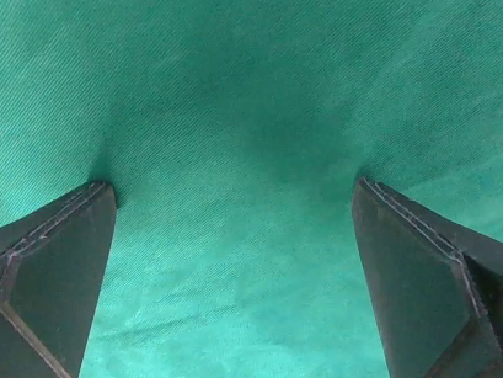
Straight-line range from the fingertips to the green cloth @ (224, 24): 0.053 metres.
